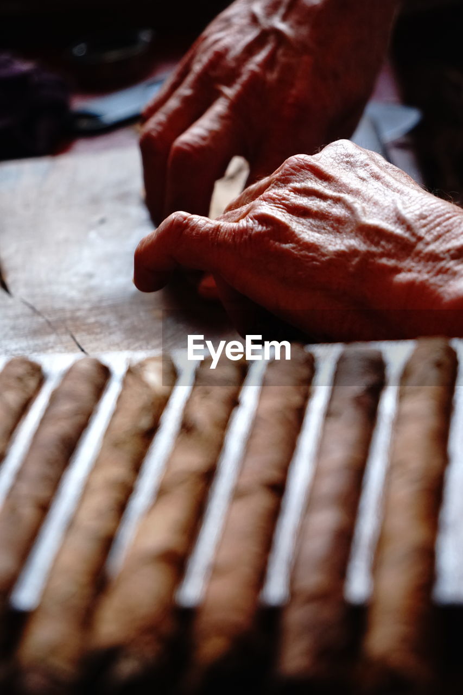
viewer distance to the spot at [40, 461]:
0.323 meters
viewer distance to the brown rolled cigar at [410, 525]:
0.291 meters
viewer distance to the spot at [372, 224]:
0.384 meters
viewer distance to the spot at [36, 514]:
0.311 meters
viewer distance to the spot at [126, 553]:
0.301 meters
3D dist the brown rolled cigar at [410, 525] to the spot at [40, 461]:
0.122 meters
